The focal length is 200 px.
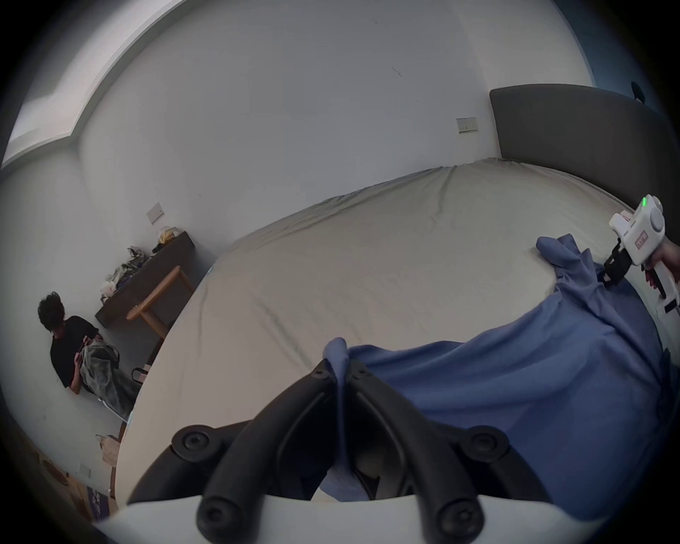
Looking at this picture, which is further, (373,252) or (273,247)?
(273,247)

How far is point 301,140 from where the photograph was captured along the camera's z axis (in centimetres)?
92.9

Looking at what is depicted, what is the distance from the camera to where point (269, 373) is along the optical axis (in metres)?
0.321

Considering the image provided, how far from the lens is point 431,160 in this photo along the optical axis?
102.9 cm

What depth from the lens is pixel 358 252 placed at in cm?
55.0

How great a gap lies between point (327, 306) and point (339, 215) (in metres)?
0.536

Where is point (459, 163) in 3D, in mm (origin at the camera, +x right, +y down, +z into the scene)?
(777, -711, 1037)

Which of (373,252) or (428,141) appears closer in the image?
(373,252)

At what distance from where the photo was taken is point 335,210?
918mm

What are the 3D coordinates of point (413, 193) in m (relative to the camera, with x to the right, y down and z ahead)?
(0.316, -0.342, 0.790)

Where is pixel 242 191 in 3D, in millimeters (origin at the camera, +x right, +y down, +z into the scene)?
(-582, -487, 1045)

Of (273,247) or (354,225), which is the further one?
(273,247)

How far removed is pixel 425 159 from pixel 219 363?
4.463 ft

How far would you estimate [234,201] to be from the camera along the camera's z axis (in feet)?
3.518

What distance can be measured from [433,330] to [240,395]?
0.354 metres

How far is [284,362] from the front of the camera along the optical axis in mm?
331

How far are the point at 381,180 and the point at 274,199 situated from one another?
64.4 cm

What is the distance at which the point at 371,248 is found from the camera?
0.540 metres

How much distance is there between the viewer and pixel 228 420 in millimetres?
254

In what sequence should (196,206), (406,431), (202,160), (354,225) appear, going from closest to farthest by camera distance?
(406,431)
(354,225)
(202,160)
(196,206)

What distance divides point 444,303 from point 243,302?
523mm

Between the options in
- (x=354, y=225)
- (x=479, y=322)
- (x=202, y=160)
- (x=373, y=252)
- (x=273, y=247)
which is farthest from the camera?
(x=202, y=160)

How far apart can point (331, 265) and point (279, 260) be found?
23.9cm
